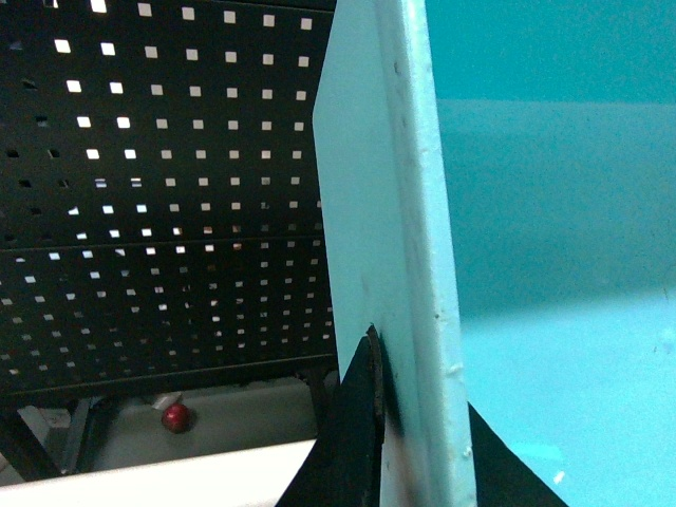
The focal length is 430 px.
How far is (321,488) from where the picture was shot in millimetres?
61

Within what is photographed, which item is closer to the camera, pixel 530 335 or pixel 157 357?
pixel 530 335

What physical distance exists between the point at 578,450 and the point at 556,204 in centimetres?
10.0

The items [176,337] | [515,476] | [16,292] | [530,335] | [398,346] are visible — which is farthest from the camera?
[176,337]

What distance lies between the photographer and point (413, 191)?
0.06 metres

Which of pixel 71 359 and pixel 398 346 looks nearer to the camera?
pixel 398 346

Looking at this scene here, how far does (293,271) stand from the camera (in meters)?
0.65

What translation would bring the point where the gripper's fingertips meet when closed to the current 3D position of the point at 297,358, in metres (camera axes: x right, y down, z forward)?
(-0.098, 0.145, 0.650)

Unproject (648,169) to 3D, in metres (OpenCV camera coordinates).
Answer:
(0.140, -0.044, 0.198)

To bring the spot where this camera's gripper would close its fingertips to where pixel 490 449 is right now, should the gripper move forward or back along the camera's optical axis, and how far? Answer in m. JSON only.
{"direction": "back", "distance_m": 0.034}

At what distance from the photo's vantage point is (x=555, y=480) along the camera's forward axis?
0.528 feet

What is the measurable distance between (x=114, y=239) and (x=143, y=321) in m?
0.15

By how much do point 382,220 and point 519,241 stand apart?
11.4cm

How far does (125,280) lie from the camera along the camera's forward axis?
0.57 metres

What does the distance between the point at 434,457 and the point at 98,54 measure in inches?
17.31

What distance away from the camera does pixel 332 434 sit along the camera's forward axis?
70 millimetres

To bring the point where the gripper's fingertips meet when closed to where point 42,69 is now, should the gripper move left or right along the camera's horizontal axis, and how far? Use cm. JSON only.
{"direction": "left", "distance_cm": 27.8}

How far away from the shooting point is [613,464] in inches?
6.60

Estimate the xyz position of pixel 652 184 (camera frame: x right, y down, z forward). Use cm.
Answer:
(14.1, -3.7, 19.7)

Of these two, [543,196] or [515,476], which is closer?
[515,476]

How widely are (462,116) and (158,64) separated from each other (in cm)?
33.3

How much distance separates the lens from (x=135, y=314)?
61.5 cm

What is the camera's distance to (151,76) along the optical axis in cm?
40.3

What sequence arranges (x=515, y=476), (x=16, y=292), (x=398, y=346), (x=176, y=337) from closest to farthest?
(x=515, y=476) → (x=398, y=346) → (x=16, y=292) → (x=176, y=337)

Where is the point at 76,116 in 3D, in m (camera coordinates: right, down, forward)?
(-0.265, -0.144, 0.415)

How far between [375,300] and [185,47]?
1.246 ft

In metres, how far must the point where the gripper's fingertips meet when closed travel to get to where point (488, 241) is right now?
0.09
